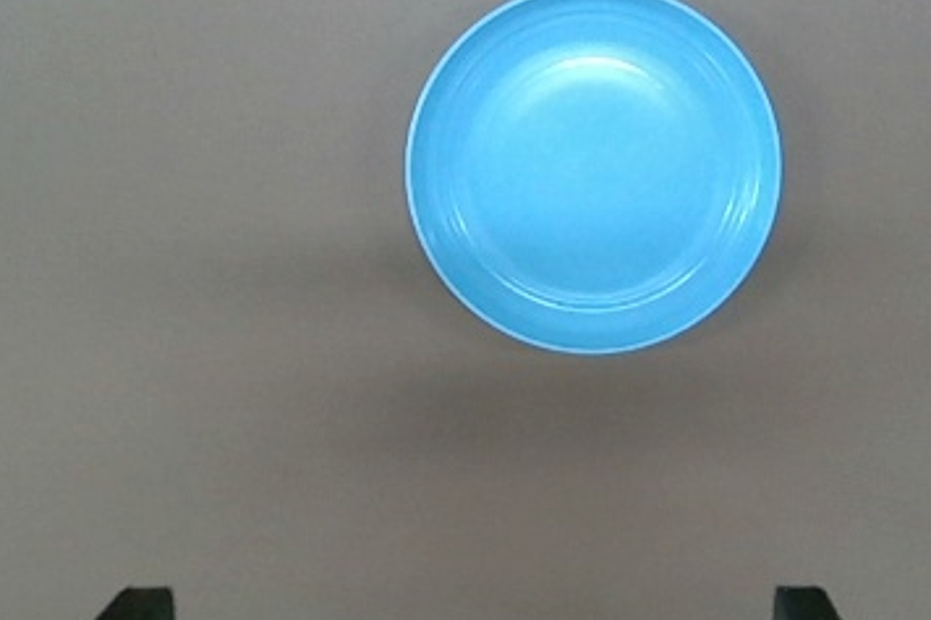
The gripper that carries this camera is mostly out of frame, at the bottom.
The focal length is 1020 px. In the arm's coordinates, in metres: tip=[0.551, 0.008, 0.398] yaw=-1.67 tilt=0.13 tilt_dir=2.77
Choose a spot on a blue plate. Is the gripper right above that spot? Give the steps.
Blue plate: at (594, 171)
Going straight down, the gripper lands at: (548, 185)
Error right in the image ~ 0.025 m
Error up in the image ~ 0.007 m
Image right, in the arm's axes = (cos(yaw), sin(yaw)) = (cos(-1.67), sin(-1.67)) = (-0.099, -0.995)
Image up, in the arm's axes = (-sin(yaw), cos(yaw)) = (0.995, -0.099)
Move = error right * image right + error up * image up = 0.025 * (-0.099, -0.995) + 0.007 * (0.995, -0.099) = (0.004, -0.026) m
Target = tip + move = (0.551, 0.008) + (0.004, -0.026) = (0.555, -0.018) m
Distance to move = sqrt(0.004**2 + (-0.026)**2) = 0.026 m
Lined up (within 0.02 m)? 0.026 >= 0.02, so no
